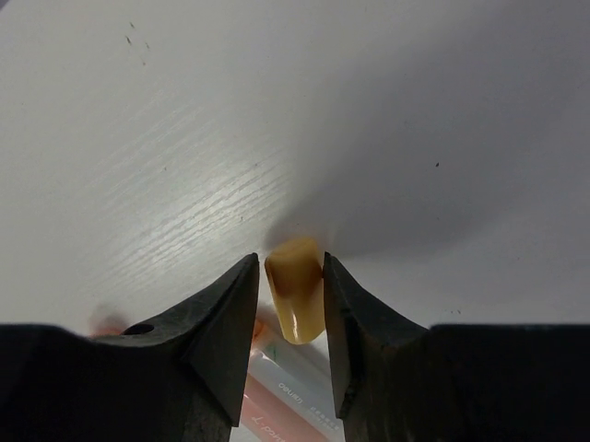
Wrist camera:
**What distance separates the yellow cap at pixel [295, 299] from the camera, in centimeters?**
14.2 centimeters

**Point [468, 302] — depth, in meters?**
0.154 meters

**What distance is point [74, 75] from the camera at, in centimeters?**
14.5 centimeters

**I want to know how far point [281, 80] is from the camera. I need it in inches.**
5.4 inches

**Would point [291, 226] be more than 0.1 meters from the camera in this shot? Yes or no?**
yes

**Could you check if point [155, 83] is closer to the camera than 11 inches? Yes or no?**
yes

